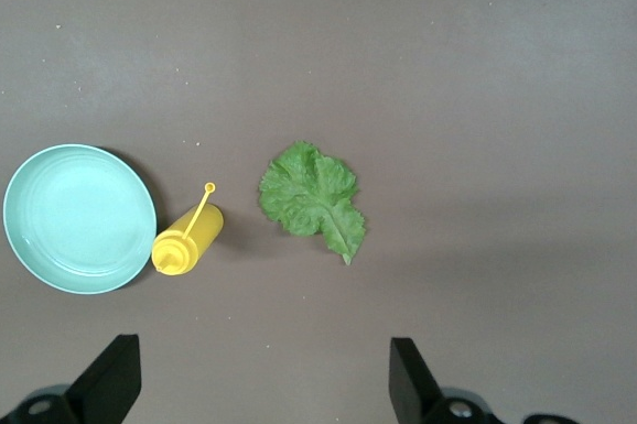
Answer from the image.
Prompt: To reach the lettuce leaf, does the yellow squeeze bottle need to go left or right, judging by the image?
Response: right

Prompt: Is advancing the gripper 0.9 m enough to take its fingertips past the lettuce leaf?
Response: yes

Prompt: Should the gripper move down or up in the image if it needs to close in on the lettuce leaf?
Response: up

